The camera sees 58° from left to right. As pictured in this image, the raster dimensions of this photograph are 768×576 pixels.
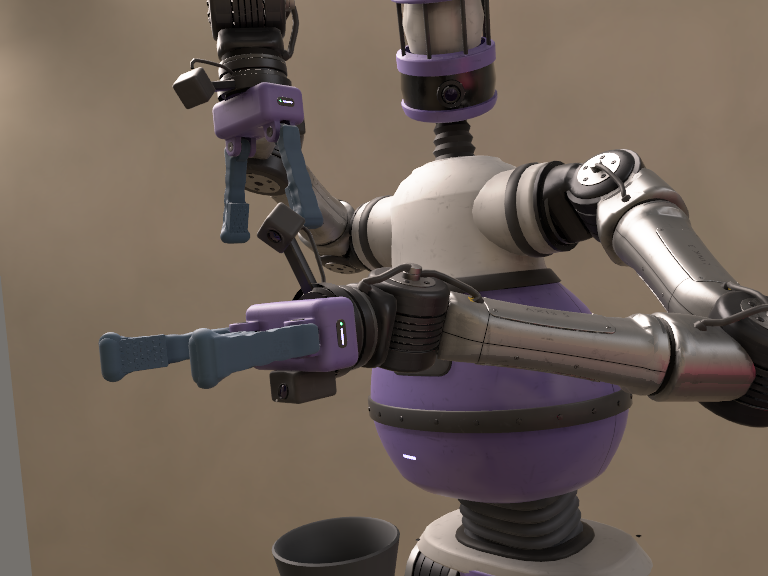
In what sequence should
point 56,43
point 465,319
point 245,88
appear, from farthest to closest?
point 56,43, point 245,88, point 465,319

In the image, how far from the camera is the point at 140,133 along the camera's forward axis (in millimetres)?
1911

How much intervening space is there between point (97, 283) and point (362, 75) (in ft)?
3.035

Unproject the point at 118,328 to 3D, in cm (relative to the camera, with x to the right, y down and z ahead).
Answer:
(-73.0, 11.1, 191.5)

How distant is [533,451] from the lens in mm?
927

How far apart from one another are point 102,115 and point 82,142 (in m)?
0.092

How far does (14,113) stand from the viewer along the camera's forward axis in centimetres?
190.9

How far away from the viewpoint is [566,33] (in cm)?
191.4

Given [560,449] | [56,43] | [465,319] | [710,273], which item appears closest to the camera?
[465,319]

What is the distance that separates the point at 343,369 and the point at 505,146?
1.541 metres

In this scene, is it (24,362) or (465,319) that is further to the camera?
(24,362)

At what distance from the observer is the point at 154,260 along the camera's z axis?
1914 mm

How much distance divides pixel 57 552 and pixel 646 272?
1.822 m

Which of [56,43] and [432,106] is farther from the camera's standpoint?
[56,43]

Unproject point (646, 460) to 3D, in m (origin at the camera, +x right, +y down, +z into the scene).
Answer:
(0.725, 0.476, 1.924)

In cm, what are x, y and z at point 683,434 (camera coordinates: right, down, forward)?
(82.7, 40.5, 192.3)

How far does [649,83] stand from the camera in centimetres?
191.6

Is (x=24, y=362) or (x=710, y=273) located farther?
(x=24, y=362)

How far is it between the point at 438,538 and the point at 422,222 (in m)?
0.544

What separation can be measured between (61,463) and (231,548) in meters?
0.523

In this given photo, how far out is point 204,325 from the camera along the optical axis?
191.6cm

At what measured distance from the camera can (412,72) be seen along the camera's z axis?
3.309ft

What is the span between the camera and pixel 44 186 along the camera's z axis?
191.1 centimetres
